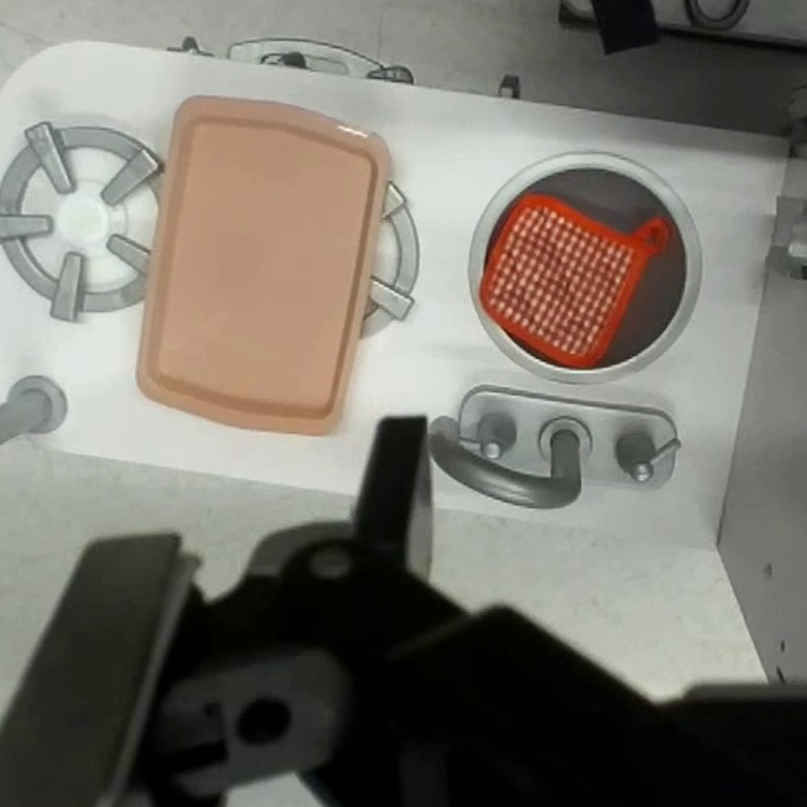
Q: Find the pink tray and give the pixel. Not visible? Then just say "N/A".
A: column 262, row 267
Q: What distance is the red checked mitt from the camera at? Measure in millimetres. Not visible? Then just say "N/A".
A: 795
